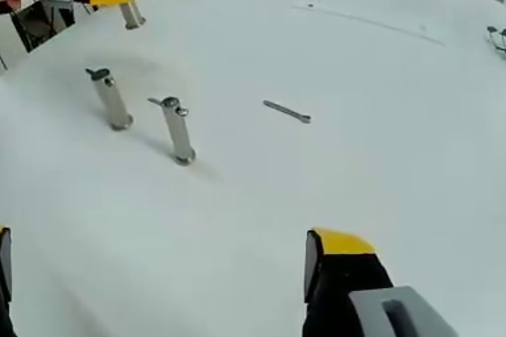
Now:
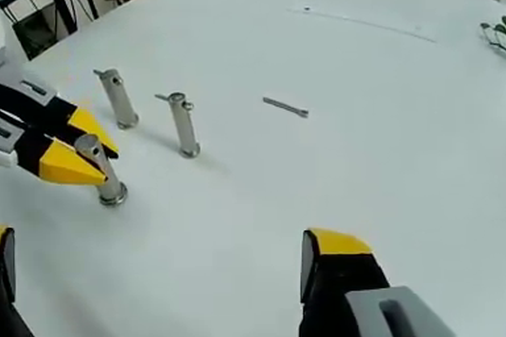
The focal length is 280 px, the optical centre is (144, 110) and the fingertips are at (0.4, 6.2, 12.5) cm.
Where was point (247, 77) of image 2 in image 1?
[248, 75]
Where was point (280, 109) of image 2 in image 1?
[280, 113]
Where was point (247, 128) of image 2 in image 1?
[245, 133]
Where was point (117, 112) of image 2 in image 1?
[110, 113]
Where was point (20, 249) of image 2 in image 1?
[14, 251]
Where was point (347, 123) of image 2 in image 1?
[350, 128]
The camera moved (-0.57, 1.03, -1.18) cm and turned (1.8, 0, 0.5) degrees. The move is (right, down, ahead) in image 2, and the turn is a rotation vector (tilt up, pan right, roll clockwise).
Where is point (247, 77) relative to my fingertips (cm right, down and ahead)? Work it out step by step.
Same point in image 1: (248, 75)
Lens distortion: small
Without the rotation = (248, 75) rotated by (-1.8, 0, -0.5) degrees = (247, 83)
Disparity in y = 83 - 77 = 6 px, too small to triangulate
Estimated depth: about 31.9 cm
Right of the camera: about 12.3 cm
Down from the camera: about -4.0 cm
Offset = (right, down, depth) - fingertips = (12.3, -4.0, 31.9) - (0.4, 6.2, 12.5) = (11.9, -10.2, 19.4) cm
Is that point where the fingertips would close? no
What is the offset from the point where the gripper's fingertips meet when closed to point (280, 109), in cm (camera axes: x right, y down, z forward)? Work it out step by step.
Same point in image 1: (280, 113)
Lens distortion: large, but it has little effect on this depth
Without the rotation = (280, 113) rotated by (-1.8, 0, -0.5) degrees = (280, 121)
Disparity in y = 121 - 109 = 12 px
Pixels from centre = 121 - 110 = 11 px
Depth = (focal length * move down - pixels from centre * move ahead) / disparity = (280 * 1.03 - 11 * (-1.18)) / 12 = (288.4 - (-12.98)) / 12 = 301.38 / 12 = 25.1 cm
Right of the camera: about 13.3 cm
Down from the camera: about -0.1 cm
Offset = (right, down, depth) - fingertips = (13.3, -0.1, 25.1) - (0.4, 6.2, 12.5) = (12.9, -6.3, 12.6) cm
Is that point where the fingertips would close? no
